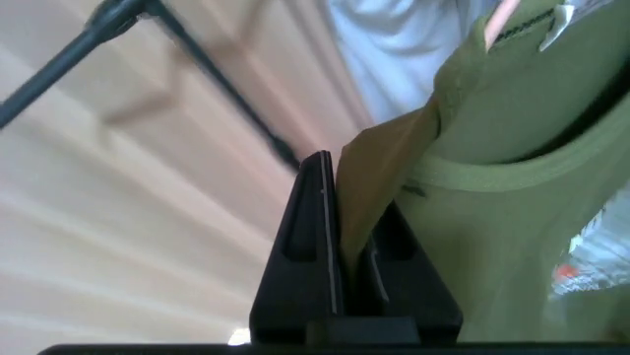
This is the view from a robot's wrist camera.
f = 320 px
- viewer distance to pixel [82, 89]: 54.0 cm
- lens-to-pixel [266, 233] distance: 95.9 cm
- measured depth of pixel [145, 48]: 59.4 cm
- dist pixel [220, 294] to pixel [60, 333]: 44.0 cm
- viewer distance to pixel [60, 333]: 87.4 cm
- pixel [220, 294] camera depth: 108.8 cm
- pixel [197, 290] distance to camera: 102.3 cm
